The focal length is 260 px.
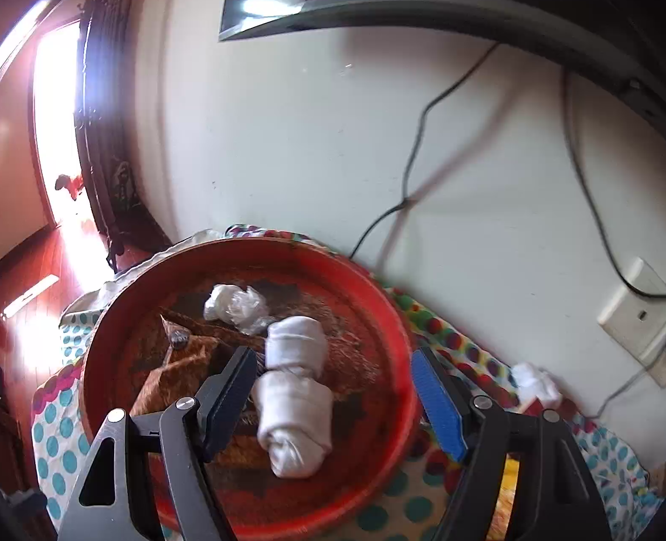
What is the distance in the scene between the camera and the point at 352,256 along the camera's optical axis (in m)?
0.37

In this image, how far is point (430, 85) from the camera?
0.20 metres

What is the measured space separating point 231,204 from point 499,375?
605 mm

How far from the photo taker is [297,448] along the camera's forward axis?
0.14 meters

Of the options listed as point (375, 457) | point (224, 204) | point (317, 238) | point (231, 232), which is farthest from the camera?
point (224, 204)

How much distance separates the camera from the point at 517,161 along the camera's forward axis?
182 millimetres

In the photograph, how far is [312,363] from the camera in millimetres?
205

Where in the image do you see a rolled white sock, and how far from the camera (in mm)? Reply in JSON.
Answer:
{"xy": [295, 389], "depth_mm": 178}

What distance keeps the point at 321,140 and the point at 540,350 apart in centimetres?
38.4

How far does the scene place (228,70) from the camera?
38.3cm

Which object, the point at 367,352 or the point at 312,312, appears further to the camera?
the point at 312,312

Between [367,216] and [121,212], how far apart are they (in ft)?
7.17

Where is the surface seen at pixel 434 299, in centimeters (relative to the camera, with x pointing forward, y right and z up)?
(30.7, 12.6, -3.5)

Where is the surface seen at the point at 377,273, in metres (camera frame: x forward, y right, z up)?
(0.355, 0.061, -0.004)

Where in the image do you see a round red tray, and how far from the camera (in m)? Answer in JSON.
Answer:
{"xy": [390, 316], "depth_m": 0.266}

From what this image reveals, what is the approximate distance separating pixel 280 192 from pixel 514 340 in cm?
41.2

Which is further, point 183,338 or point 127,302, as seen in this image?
point 127,302

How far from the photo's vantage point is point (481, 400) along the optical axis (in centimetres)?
6.6

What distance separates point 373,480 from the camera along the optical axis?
13.9 centimetres
